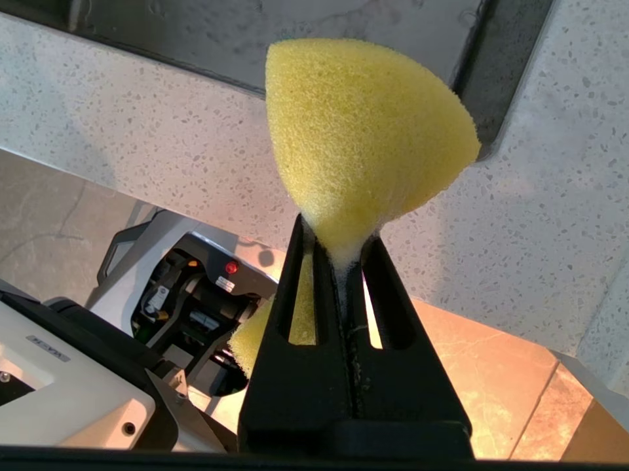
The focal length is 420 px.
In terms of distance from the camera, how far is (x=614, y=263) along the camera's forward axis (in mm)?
287

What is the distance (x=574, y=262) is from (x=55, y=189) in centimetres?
146.2

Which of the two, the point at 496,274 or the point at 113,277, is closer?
the point at 496,274

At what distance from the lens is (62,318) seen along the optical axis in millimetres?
427

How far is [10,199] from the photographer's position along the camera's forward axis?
53.08 inches

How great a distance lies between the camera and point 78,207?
52.10 inches

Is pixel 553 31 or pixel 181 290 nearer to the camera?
pixel 553 31

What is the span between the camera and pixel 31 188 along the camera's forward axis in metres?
1.33

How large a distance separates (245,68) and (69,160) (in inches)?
10.40

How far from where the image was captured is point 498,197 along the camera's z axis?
290 millimetres

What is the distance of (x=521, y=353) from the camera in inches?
47.93

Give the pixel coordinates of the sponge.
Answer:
[363,131]

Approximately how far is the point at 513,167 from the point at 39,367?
386mm

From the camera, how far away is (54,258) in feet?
4.46

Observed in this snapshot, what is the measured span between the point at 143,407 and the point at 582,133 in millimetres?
396

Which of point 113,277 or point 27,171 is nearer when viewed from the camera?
point 113,277

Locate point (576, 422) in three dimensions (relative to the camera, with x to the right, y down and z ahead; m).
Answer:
(0.744, 0.534, 1.224)

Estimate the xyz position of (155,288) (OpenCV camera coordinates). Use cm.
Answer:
(-40.7, 13.5, 105.7)
